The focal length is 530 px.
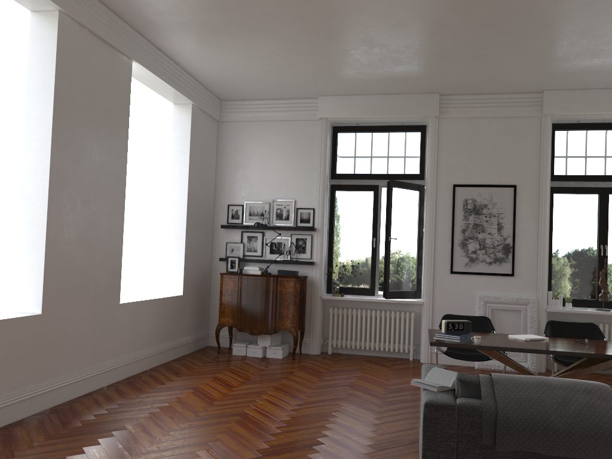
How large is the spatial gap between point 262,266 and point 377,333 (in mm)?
2072

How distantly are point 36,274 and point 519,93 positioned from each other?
6.70 metres

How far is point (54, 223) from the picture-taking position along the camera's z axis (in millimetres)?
4876

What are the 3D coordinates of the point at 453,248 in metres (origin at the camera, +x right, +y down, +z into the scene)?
(2.17, 0.12, 7.80)

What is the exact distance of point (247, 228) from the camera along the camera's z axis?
8.32 meters

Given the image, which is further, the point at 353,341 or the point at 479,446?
the point at 353,341

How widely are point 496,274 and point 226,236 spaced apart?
417cm

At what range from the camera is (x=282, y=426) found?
463 cm

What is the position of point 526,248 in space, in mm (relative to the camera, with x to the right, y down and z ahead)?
(3163, 113, 7610)

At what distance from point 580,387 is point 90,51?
5.18 metres

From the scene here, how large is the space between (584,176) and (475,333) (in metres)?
3.67

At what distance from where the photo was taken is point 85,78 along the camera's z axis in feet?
17.2

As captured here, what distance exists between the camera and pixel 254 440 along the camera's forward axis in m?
4.25

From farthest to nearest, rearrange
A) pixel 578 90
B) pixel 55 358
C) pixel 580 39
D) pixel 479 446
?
pixel 578 90
pixel 580 39
pixel 55 358
pixel 479 446

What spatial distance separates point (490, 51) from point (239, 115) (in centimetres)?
400

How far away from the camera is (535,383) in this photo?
3.20 m

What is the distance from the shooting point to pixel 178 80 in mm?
7160

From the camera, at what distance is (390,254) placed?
25.5ft

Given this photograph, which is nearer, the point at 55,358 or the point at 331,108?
the point at 55,358

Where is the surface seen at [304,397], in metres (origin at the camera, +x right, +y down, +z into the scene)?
(-0.02, 1.66, 5.63)

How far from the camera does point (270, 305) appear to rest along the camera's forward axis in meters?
7.65

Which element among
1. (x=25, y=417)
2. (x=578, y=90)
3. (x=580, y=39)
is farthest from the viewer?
(x=578, y=90)

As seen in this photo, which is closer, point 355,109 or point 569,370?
point 569,370
